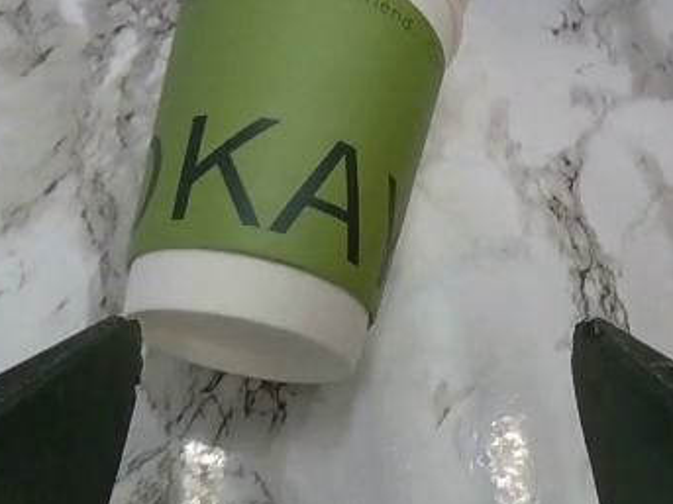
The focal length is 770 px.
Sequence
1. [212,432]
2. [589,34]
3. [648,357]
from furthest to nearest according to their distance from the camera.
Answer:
[589,34] → [212,432] → [648,357]

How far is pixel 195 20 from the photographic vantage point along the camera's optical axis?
0.641ft

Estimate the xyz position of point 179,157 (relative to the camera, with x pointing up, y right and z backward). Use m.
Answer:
(0.022, -0.037, -0.183)

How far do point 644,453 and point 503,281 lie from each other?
0.148m

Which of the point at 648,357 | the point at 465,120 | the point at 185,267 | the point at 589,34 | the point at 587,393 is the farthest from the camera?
the point at 589,34

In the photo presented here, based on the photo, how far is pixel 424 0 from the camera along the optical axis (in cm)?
20.2

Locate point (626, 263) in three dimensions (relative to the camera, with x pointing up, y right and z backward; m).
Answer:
(-0.004, 0.101, -0.262)

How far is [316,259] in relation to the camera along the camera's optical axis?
174 millimetres

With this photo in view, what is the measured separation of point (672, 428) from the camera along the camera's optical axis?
97 millimetres

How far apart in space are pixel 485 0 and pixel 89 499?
25.9cm

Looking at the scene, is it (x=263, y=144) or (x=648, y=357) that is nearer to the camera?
(x=648, y=357)

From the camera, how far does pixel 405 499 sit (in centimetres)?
21.6

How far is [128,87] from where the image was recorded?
27.4cm

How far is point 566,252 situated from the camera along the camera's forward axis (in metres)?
0.261

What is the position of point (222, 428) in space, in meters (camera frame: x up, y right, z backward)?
(-0.050, -0.032, -0.221)

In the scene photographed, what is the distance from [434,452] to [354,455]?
24 millimetres

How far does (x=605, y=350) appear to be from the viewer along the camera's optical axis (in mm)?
126

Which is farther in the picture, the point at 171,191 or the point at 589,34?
the point at 589,34

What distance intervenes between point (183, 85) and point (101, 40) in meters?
0.111

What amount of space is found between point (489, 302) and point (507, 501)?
0.063m

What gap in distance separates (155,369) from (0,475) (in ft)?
0.419

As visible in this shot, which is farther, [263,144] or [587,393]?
[263,144]

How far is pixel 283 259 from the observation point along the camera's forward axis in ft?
0.564
